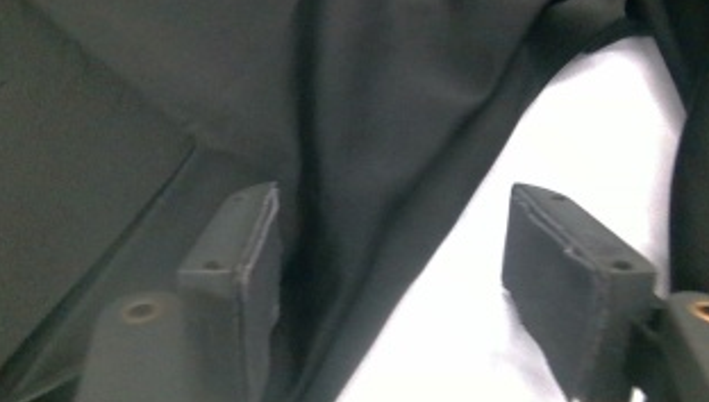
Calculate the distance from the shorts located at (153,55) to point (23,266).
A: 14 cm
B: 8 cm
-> B: 8 cm
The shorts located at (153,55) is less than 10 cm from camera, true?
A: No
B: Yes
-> A: No
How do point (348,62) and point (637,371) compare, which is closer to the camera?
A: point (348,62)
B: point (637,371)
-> B: point (637,371)
